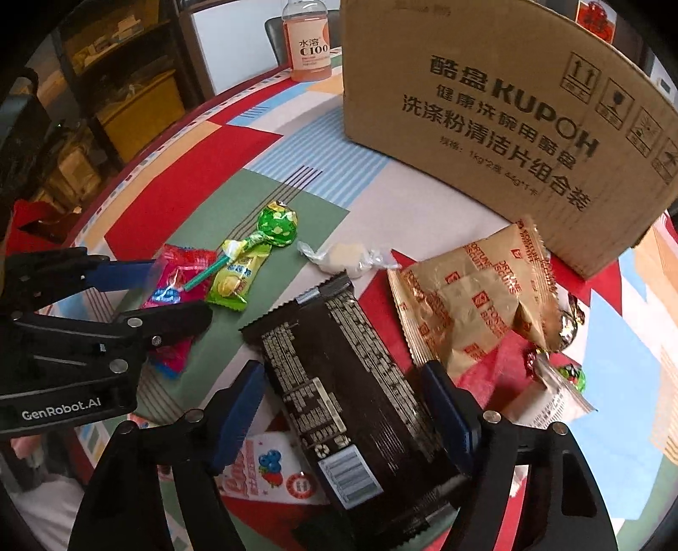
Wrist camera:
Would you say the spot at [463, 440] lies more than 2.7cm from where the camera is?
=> yes
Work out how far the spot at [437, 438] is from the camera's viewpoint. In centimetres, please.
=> 8.8cm
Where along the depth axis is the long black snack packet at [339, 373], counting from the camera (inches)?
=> 4.1in
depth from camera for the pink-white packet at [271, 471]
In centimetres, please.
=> 9.6cm
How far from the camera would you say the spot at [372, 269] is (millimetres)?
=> 147mm
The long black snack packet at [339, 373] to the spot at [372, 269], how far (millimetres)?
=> 65mm
